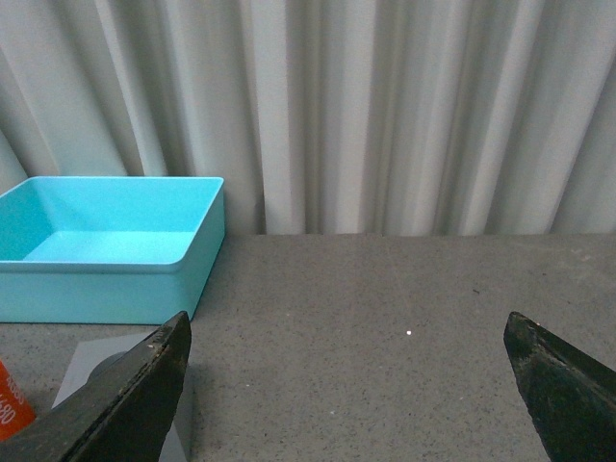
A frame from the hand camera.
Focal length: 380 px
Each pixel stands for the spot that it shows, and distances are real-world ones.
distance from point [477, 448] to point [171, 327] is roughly 351 millimetres
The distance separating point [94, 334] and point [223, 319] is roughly 154 millimetres.
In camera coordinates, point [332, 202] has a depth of 663 millimetres.
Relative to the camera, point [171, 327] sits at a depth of 88 millimetres.
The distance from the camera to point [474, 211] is 650 millimetres.
